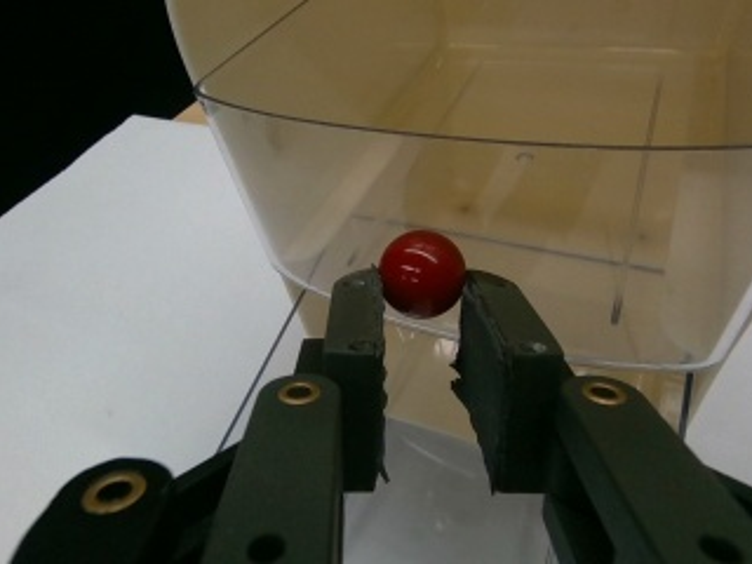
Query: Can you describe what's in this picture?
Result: A dark two-fingered gripper holds a shiny red ball in front of a clear plastic container, with a white surface to the left.
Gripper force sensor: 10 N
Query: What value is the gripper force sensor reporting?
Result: The gripper force sensor reads 10 N.
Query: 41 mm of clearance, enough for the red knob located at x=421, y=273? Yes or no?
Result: yes
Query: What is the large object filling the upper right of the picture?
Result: A clear plastic container
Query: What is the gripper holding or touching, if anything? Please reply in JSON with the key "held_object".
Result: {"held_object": "shiny red ball"}
